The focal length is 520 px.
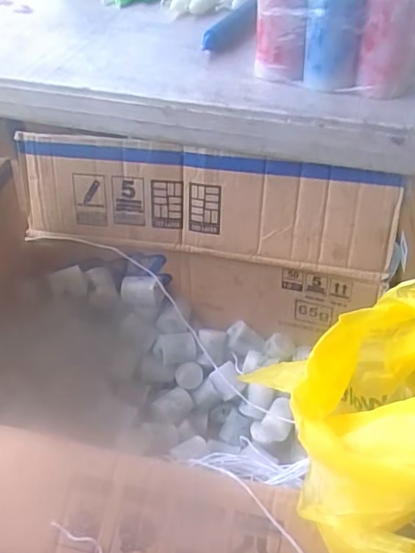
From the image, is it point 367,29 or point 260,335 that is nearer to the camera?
point 367,29

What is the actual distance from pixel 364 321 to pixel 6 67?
21.03 inches

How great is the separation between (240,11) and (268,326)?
383 mm

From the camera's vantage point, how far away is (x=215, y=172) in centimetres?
57.2

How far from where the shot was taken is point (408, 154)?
1.623 feet

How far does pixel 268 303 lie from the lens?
0.637 meters

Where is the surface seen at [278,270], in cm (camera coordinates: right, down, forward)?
(8.1, -0.5, 59.6)

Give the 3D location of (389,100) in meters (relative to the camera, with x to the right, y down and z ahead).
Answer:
(0.174, -0.166, 0.516)

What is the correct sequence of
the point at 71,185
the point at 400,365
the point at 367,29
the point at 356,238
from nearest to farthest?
the point at 400,365, the point at 367,29, the point at 356,238, the point at 71,185

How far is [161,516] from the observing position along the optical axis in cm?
39.3

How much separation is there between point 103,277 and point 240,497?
353 mm

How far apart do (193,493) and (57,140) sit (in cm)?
42.1

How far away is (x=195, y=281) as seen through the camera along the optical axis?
2.136 ft

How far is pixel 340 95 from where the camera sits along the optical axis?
518 millimetres

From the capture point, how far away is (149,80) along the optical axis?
0.589 m

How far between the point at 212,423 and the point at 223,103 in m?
0.397

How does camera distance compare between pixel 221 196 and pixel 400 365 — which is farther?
pixel 221 196

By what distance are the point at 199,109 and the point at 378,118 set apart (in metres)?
0.173

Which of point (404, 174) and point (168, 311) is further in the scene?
point (168, 311)

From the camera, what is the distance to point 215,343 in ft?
2.112

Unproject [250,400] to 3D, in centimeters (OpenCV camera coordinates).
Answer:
(5.2, 15.0, 61.1)

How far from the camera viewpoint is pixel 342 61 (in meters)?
0.513

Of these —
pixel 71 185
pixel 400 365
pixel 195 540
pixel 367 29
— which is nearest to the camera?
pixel 400 365
